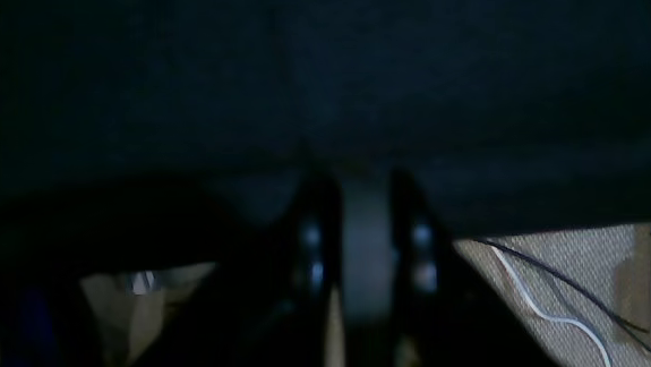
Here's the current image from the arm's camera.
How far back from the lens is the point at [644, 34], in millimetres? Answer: About 141 mm from the camera.
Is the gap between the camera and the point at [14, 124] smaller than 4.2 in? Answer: No.
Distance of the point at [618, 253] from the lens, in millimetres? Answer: The point at [618, 253] sits about 876 mm away.
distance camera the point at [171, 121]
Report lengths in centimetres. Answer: 16.9 cm.
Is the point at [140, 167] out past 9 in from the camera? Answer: No.
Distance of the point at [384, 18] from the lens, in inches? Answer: Somewhere near 5.9 in.
